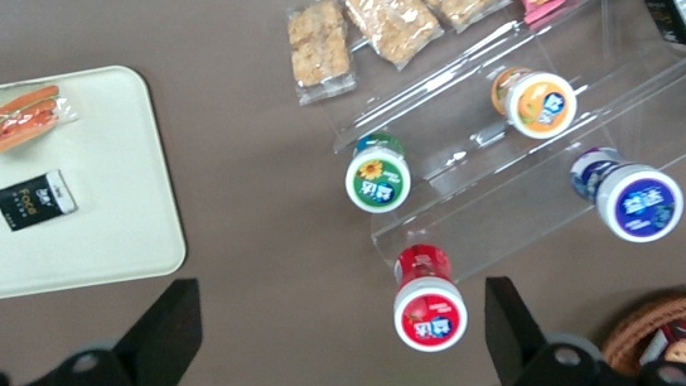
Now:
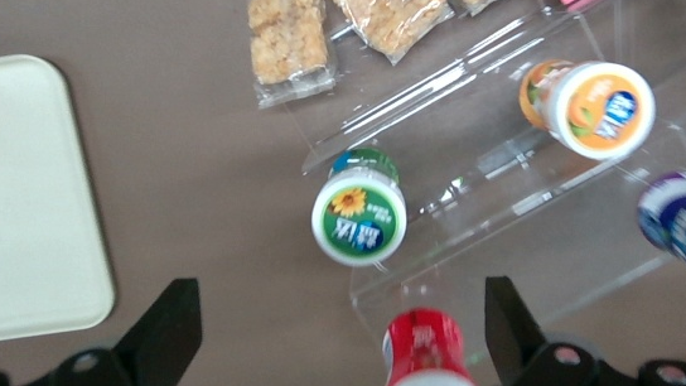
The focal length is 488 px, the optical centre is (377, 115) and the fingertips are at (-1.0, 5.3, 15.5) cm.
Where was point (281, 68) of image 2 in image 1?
[316, 75]
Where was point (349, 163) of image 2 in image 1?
[368, 144]
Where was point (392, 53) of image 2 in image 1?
[398, 62]
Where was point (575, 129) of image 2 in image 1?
[524, 118]
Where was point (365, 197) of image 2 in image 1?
[382, 166]
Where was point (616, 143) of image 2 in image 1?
[551, 127]
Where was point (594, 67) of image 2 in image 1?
[535, 76]
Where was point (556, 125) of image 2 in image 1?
[511, 116]
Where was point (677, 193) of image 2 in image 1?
[592, 161]
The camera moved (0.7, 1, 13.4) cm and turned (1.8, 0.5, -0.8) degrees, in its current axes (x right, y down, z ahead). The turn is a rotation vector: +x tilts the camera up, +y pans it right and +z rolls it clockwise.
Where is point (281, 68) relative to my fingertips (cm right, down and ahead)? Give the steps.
In image 1: (316, 75)
Lens distortion: small
Corrected for the turn = (316, 75) rotated by (-1.8, -0.5, 0.8) degrees = (312, 89)
Parallax in x = 312 − 281 = 31 px
Pixels from centre = 312 − 377 = -65 px
Depth = (focal length × move right − pixels from centre × move ahead) ÷ parallax = (488 × 0.7 − (-65) × 13.4) ÷ 31 = (341.6 − (-871)) ÷ 31 = 1212.6 ÷ 31 = 39.1 cm
Right of the camera = (x − centre x) × depth ÷ focal length = (281 − 377) × 39.1 ÷ 488 = -7.7 cm
Down from the camera = (y − centre y) × depth ÷ focal length = (68 − 115) × 39.1 ÷ 488 = -3.8 cm
From the fingertips = (right, down, depth) − fingertips = (-7.7, -3.8, 39.1) − (-1.0, 5.3, 15.5) = (-6.7, -9.1, 23.6) cm
Between the fingers? no
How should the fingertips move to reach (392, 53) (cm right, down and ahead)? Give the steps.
In image 1: (398, 62)
Lens distortion: small
Corrected for the turn = (398, 62) rotated by (-1.8, -0.5, 0.8) degrees = (394, 78)
Parallax in y = 78 − 53 = 25 px
Pixels from centre = 78 − 115 = -37 px
Depth = (focal length × move down − pixels from centre × move ahead) ÷ parallax = (488 × 1 − (-37) × 13.4) ÷ 25 = (488 − (-495.8)) ÷ 25 = 983.8 ÷ 25 = 39.4 cm
Right of the camera = (x − centre x) × depth ÷ focal length = (392 − 377) × 39.4 ÷ 488 = 1.2 cm
Down from the camera = (y − centre y) × depth ÷ focal length = (53 − 115) × 39.4 ÷ 488 = -5.0 cm
From the fingertips = (right, down, depth) − fingertips = (1.2, -5.0, 39.4) − (-1.0, 5.3, 15.5) = (2.2, -10.3, 23.9) cm
Between the fingers? no
